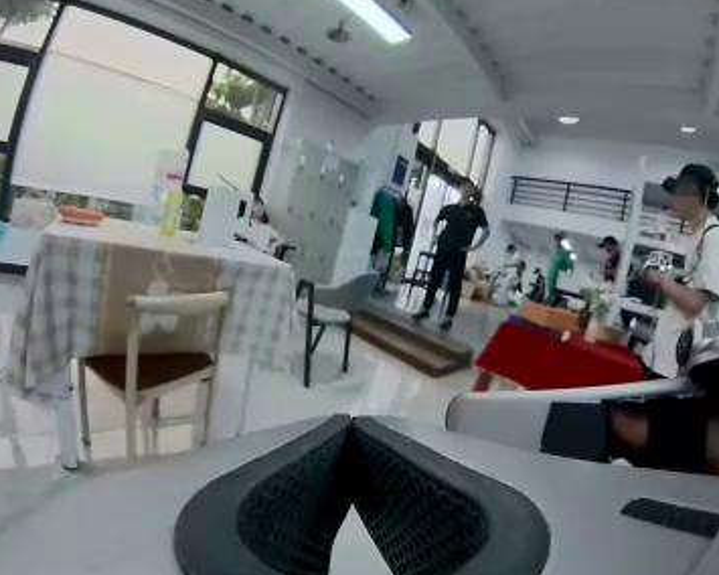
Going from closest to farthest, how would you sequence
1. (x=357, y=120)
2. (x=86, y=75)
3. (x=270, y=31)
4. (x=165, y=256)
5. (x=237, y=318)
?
(x=165, y=256) < (x=237, y=318) < (x=86, y=75) < (x=270, y=31) < (x=357, y=120)

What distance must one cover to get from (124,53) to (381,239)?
370.6 centimetres

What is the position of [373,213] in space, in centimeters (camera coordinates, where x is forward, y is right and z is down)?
(407.4, 19.8, -100.3)

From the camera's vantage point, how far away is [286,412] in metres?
1.493

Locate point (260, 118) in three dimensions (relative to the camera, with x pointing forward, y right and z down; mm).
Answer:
(3184, -1155, -1990)

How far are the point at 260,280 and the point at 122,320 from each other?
0.463 metres

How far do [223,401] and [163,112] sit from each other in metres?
2.878

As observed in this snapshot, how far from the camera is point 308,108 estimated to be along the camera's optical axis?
3.313 meters

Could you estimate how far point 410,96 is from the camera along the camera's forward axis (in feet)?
11.258

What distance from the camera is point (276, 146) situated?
3275 millimetres

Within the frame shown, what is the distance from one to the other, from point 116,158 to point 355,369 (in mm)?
2940

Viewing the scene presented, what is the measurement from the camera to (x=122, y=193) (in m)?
2.439

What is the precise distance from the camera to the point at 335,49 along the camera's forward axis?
273.2cm

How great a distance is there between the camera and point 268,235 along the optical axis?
106.68 inches

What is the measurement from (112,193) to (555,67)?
14.039 feet

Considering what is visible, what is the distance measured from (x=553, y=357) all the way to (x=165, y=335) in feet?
4.544

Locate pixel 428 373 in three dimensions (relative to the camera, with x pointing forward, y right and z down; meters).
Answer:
(2.421, 0.557, 0.697)

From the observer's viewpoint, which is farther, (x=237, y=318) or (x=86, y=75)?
(x=86, y=75)

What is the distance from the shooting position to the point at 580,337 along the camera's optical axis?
1.264 metres

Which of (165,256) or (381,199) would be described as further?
(381,199)

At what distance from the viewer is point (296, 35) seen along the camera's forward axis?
257.4 centimetres

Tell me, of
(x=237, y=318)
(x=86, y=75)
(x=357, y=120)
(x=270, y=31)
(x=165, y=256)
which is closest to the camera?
(x=165, y=256)

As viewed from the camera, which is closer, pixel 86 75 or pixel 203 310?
pixel 203 310
